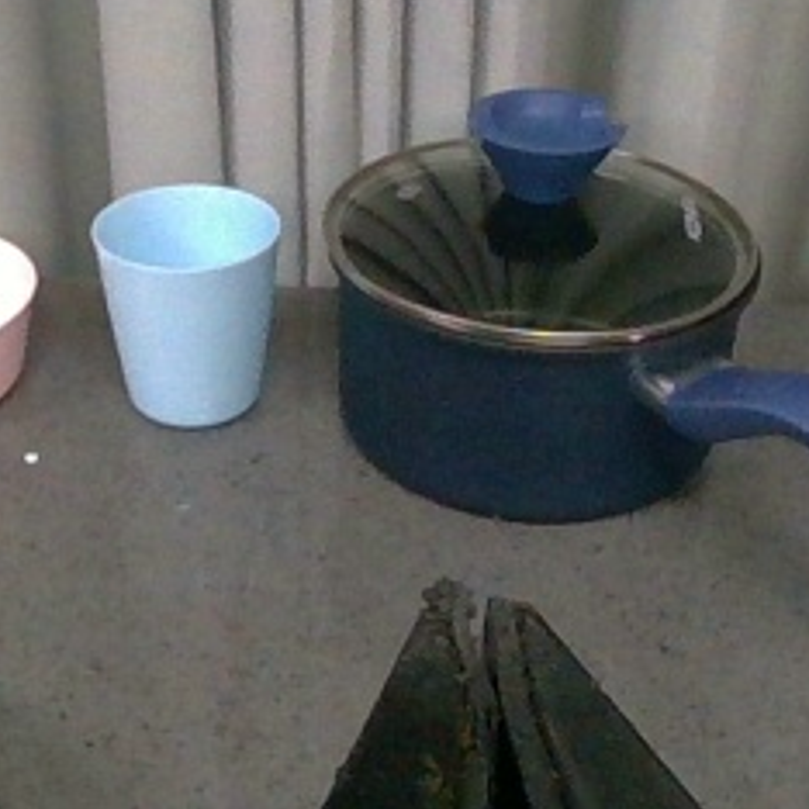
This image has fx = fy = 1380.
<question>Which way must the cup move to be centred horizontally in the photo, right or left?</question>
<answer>Right</answer>
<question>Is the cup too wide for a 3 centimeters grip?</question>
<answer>Yes</answer>
